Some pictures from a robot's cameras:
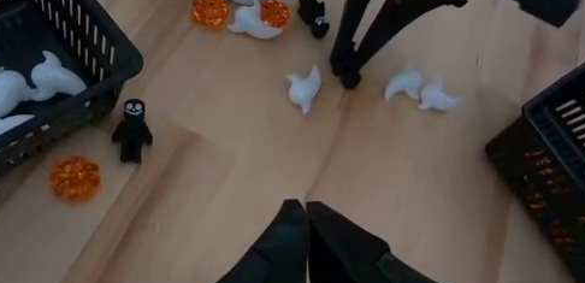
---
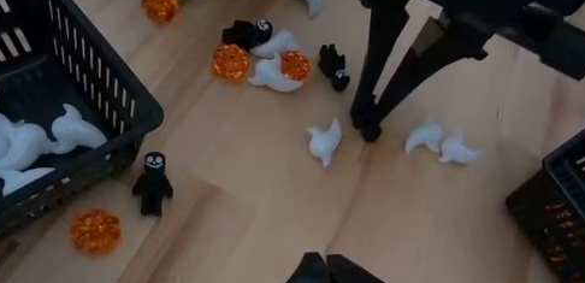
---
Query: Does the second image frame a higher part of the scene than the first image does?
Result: yes
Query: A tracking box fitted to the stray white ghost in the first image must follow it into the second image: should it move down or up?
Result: down
